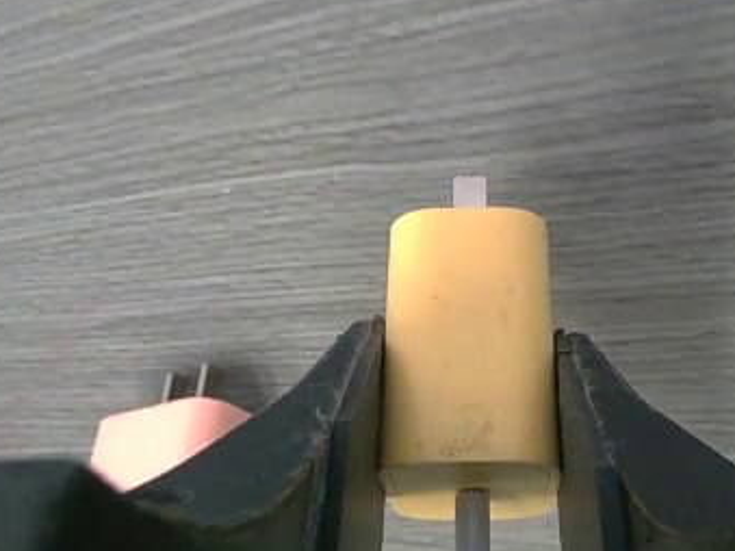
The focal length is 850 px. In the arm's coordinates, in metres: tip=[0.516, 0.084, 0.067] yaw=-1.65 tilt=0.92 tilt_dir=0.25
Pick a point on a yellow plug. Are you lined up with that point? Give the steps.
Yellow plug: at (469, 317)
Spot straight below the gripper: (557, 323)
Offset right in the image ≈ 0.007 m (measured in the arm's xy plane; from this camera angle, the point appears left of the landing spot)
Offset up in the image ≈ 0.008 m
Image right, in the arm's axes = (cos(yaw), sin(yaw)) = (cos(-1.65), sin(-1.65)) = (-0.079, -0.997)
Image up, in the arm's axes = (-sin(yaw), cos(yaw)) = (0.997, -0.079)
Move = offset right * image right + offset up * image up = 0.007 * (-0.079, -0.997) + 0.008 * (0.997, -0.079) = (0.007, -0.008) m
Target = tip + move = (0.516, 0.084) + (0.007, -0.008) = (0.523, 0.076) m
Distance to move = sqrt(0.007^2 + (-0.008)^2) = 0.011 m
Lined up (within 0.02 m)? 0.011 < 0.02, so yes
